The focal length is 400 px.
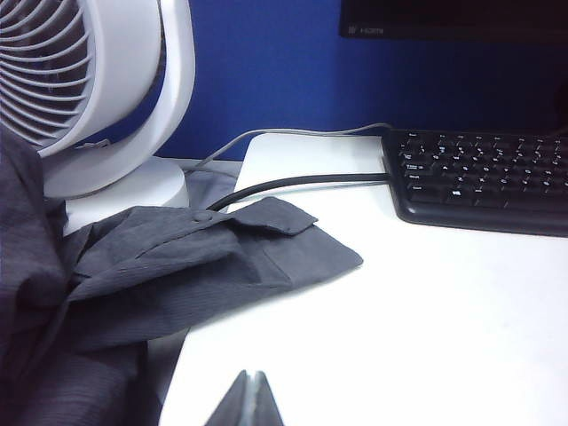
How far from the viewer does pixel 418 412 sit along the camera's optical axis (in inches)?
7.22

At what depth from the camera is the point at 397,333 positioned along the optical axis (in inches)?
8.81

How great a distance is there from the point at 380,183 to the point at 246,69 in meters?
0.23

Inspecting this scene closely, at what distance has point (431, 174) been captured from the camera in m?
0.35

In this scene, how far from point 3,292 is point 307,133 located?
0.39m

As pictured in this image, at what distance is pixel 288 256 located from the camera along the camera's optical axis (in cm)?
26.5

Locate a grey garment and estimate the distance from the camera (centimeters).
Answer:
(178, 267), 20.7 centimeters

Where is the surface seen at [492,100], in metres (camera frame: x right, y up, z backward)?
(0.247, 0.140, -0.500)

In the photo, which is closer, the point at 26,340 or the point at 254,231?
the point at 26,340

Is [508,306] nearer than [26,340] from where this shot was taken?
No

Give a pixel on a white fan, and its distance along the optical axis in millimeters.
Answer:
[90, 90], 257 millimeters

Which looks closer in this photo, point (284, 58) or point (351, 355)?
point (351, 355)

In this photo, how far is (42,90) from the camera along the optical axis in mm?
261

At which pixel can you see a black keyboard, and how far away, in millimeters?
(479, 178), 340 millimeters

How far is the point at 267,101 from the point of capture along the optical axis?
521 millimetres

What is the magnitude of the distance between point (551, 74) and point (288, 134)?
1.023 ft

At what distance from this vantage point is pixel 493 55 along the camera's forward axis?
18.27 inches

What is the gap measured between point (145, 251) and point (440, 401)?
0.16m

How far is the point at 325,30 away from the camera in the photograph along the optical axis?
45.8 cm

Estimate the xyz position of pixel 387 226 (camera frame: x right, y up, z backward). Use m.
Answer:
(0.075, -0.010, -0.317)
